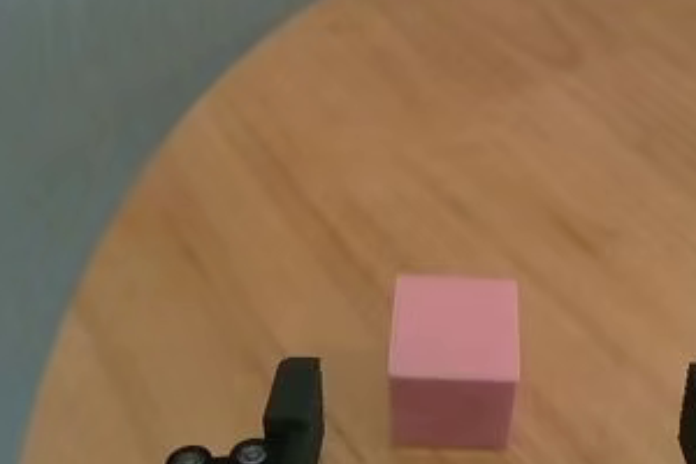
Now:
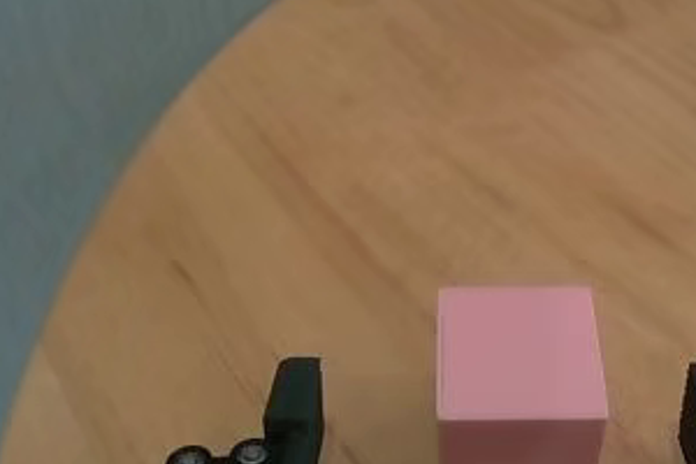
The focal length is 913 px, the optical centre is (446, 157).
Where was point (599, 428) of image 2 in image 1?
[513, 388]
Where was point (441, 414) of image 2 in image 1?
[392, 372]
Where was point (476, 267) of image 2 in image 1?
[433, 263]
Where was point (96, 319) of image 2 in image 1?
[119, 288]
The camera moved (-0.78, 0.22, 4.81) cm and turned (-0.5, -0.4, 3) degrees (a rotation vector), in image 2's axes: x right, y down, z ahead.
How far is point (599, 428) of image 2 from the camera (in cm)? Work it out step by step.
In image 1: (513, 388)
Lens distortion: small
Corrected for the turn = (513, 388) rotated by (0.5, 0.4, -3) degrees = (531, 376)
Parallax in x = 531 - 599 = -68 px
Pixels from centre = 531 - 446 = 85 px
Depth = (focal length * move right - pixels from centre * move ahead) / parallax = (913 * (-0.78) - 85 * 4.81) / (-68) = (-712.14 - 408.85) / (-68) = -1120.99 / (-68) = 16.5 cm
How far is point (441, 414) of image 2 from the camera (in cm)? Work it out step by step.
In image 1: (392, 372)
Lens distortion: small
Corrected for the turn = (392, 372) rotated by (0.5, 0.4, -3) degrees = (410, 366)
Parallax in y = 366 - 414 = -48 px
Pixels from centre = 366 - 157 = 209 px
Depth = (focal length * move down - pixels from centre * move ahead) / parallax = (913 * 0.22 - 209 * 4.81) / (-48) = (200.86 - 1005.29) / (-48) = -804.43 / (-48) = 16.8 cm
